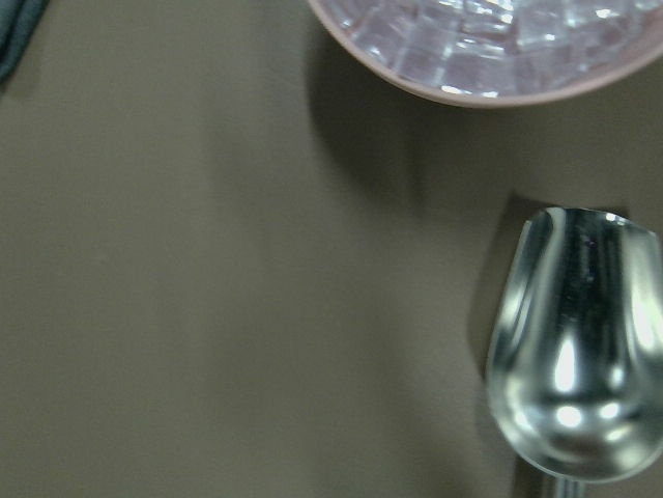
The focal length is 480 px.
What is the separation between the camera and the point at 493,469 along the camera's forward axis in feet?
0.98

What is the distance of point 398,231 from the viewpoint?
301 mm

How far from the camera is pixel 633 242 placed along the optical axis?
0.27 m

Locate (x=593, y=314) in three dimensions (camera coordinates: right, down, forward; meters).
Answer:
(0.143, 0.037, 0.263)

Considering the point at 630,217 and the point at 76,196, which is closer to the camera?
the point at 630,217

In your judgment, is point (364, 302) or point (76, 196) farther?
point (76, 196)

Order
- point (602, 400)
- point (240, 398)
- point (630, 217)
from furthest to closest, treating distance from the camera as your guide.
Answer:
point (240, 398), point (630, 217), point (602, 400)

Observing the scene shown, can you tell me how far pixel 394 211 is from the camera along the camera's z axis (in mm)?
301

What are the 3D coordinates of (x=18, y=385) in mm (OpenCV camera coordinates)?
(-223, 98, 339)

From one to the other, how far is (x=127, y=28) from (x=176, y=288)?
0.18m

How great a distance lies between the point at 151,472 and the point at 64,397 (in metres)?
0.08

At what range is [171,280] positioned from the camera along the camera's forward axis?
1.053 feet

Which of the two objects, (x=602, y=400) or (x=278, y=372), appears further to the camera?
(x=278, y=372)

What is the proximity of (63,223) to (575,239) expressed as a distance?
328 millimetres

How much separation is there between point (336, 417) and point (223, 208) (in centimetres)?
15.5

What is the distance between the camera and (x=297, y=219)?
309 mm

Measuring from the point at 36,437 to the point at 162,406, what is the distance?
0.10 metres

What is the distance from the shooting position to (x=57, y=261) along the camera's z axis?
1.087 feet

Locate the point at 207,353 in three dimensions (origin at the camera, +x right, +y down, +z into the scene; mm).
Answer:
(-84, 71, 320)

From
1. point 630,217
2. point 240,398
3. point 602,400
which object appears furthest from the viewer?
point 240,398

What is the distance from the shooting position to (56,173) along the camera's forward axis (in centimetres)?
32.9

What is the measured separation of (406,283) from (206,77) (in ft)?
0.61

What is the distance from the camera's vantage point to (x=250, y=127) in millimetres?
310
